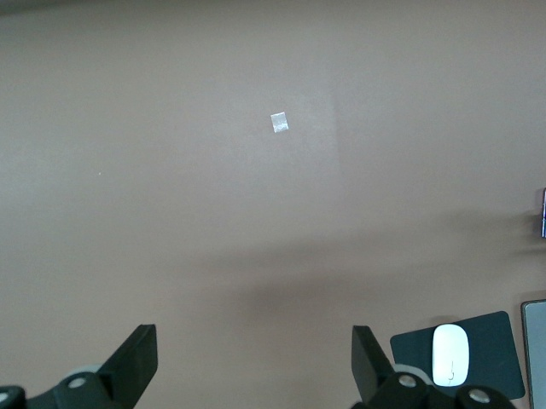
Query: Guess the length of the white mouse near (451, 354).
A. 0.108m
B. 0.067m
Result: A
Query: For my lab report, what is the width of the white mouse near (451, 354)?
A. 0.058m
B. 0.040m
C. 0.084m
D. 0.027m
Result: A
